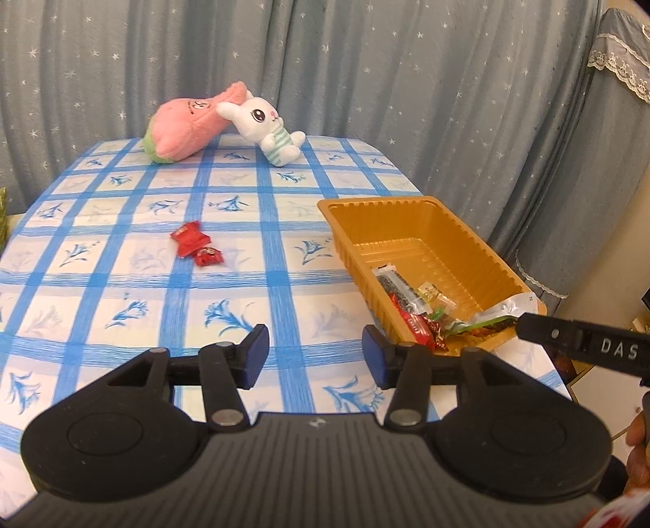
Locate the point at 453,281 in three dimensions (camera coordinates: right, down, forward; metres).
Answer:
(0.198, 0.035, 0.407)

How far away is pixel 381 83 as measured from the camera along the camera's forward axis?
2.571 ft

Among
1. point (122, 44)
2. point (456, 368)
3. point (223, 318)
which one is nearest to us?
point (456, 368)

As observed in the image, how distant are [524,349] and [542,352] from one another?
35 millimetres

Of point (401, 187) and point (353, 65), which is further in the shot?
point (353, 65)

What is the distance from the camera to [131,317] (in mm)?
281

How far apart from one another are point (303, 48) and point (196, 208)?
1.764 ft

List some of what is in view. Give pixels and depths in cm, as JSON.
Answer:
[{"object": "tablecloth", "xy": [122, 284], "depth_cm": 31.0}]

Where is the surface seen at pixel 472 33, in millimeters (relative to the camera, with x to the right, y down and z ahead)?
(515, -740, 702)

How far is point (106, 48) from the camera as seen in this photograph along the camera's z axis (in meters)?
0.503

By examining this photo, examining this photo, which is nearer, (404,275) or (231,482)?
(231,482)

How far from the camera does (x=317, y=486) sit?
0.137 ft

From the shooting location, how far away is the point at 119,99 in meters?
0.609

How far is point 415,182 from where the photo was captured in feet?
3.365

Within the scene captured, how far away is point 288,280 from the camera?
0.365 meters

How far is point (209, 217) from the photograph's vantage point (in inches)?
17.05

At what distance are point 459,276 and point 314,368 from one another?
25.7 cm

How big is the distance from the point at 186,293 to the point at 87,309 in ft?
0.416
